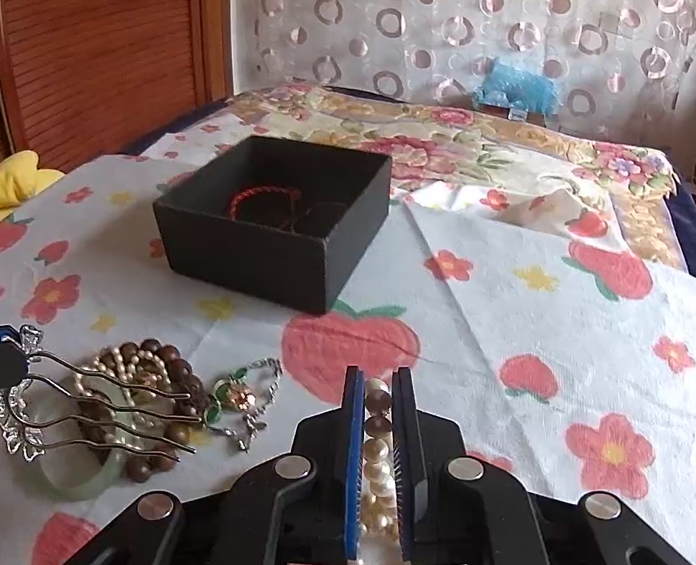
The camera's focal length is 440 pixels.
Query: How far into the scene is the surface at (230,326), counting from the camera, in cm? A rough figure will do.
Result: 26 cm
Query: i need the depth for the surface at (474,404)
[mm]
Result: 219 mm
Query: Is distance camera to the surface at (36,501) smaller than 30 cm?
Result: Yes
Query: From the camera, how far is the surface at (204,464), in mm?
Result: 192 mm
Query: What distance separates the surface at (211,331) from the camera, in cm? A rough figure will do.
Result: 26 cm
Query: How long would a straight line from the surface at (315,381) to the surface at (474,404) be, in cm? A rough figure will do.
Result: 9 cm
